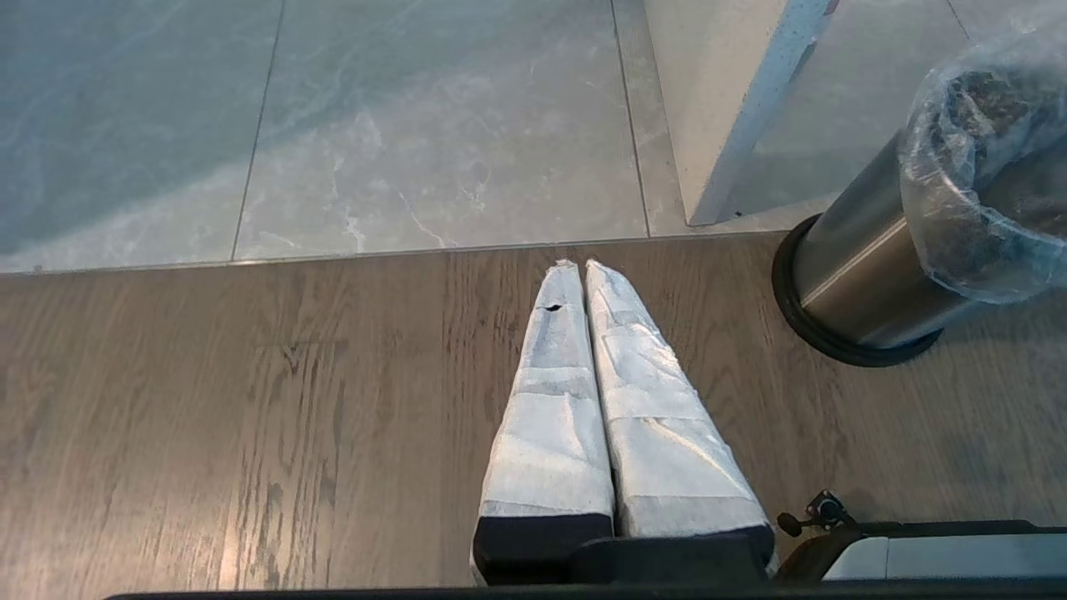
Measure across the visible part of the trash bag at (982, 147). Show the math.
Physical size ≈ 23.2 cm
Edges: (982, 43), (982, 301)
Apparent size = 301 − 43 = 258 px
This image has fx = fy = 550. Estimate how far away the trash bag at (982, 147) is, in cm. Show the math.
Depth = focal length × physical size ÷ apparent size = 550 × 23.2 ÷ 258 = 49.5 cm
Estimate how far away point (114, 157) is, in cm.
90.6
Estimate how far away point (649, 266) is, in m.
0.795
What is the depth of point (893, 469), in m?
0.674
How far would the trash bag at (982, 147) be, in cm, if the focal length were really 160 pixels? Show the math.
Depth = focal length × physical size ÷ apparent size = 160 × 23.2 ÷ 258 = 14.4 cm
